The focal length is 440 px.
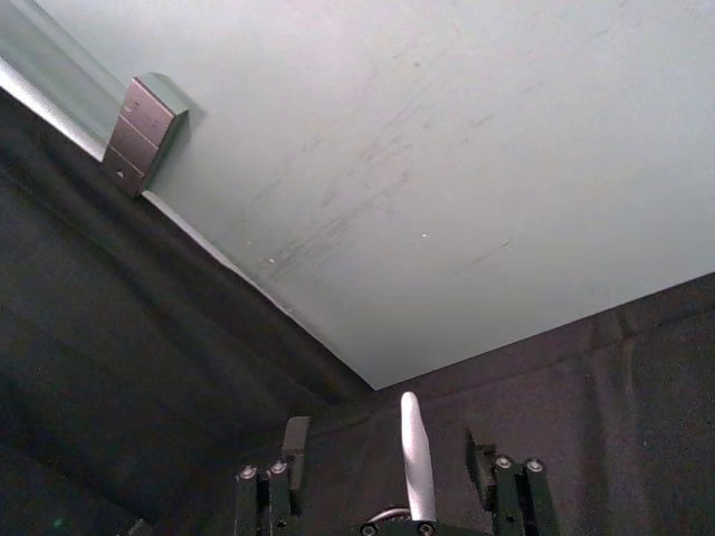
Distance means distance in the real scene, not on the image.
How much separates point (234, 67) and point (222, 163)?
187 millimetres

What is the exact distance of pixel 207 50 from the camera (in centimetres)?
69.0

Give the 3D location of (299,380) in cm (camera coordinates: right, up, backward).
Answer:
(-13.3, -26.2, -102.9)

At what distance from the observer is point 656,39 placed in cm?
49.0

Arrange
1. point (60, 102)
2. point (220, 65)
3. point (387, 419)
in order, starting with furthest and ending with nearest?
point (60, 102) → point (220, 65) → point (387, 419)

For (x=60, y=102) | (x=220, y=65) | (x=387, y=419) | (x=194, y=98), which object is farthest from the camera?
(x=60, y=102)

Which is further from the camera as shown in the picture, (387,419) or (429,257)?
(429,257)

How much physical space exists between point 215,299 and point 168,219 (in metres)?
0.201

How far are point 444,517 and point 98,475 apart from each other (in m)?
0.758

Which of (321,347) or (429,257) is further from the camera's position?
(321,347)

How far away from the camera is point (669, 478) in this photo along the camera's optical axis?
251 millimetres

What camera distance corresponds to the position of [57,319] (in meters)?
0.845

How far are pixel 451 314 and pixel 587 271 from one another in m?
0.256

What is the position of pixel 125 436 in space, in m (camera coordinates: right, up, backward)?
(-0.462, -0.335, -0.871)

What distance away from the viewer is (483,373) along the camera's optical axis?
1.396 feet

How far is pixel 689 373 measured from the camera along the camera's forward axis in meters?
0.280

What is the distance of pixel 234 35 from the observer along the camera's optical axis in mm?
659

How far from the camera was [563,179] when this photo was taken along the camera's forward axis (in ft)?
2.038

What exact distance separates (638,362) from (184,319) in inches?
34.00

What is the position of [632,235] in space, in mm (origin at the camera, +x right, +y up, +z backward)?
(402, 49, -636)

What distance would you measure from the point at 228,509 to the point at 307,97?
0.632 metres

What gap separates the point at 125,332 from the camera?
900 millimetres

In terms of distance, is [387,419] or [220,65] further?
[220,65]
